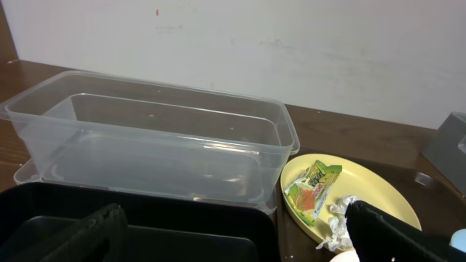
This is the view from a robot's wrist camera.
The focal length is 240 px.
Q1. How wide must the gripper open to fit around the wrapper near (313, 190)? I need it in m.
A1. 0.05 meters.

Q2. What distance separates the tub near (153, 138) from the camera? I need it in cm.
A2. 25 centimeters.

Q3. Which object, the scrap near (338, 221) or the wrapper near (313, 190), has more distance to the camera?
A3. The wrapper.

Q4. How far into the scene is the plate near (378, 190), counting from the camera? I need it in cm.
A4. 36 centimeters.

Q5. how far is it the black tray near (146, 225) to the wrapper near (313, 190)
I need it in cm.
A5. 23 centimeters.

